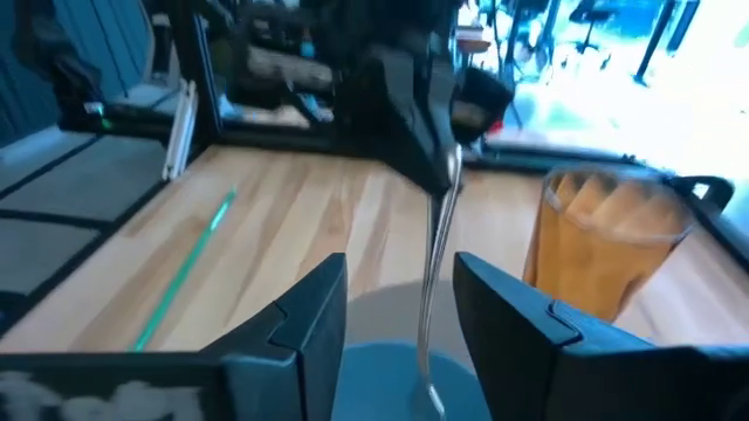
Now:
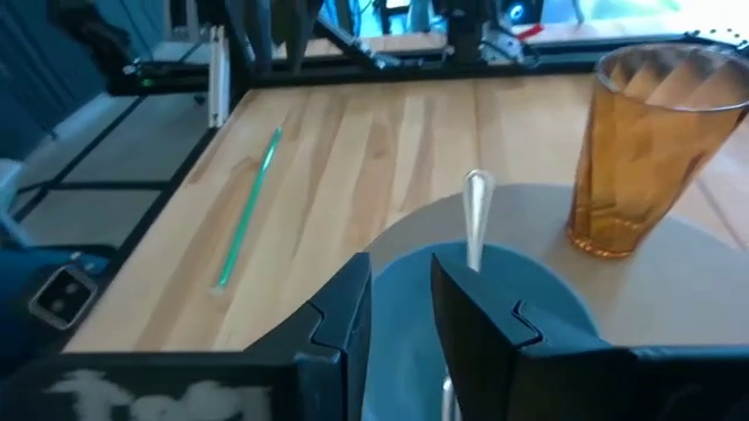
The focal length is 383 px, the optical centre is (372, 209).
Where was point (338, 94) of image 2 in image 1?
[301, 163]
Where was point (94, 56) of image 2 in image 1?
[53, 90]
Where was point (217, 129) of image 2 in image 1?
[168, 181]
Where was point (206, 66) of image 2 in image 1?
[171, 117]
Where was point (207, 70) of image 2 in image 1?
[172, 122]
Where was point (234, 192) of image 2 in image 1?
[172, 251]
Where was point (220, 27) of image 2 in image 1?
[192, 83]
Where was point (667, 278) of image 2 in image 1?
hidden
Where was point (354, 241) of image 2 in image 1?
hidden
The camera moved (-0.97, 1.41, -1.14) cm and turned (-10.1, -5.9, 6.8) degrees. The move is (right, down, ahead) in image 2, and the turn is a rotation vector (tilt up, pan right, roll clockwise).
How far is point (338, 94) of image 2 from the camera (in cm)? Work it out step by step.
In image 1: (301, 163)
Lens distortion: small
With the camera's turn undone = (301, 163) rotated by (10.1, 5.9, -6.8) degrees = (330, 100)
Disparity in x = 330 - 338 = -8 px, too small to triangulate
Depth ~ 60.2 cm
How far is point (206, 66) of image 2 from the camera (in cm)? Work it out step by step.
In image 1: (171, 117)
Lens distortion: small
With the camera's turn undone = (171, 117) rotated by (10.1, 5.9, -6.8) degrees = (197, 71)
Disparity in x = 197 - 206 = -9 px, too small to triangulate
Depth ~ 68.1 cm
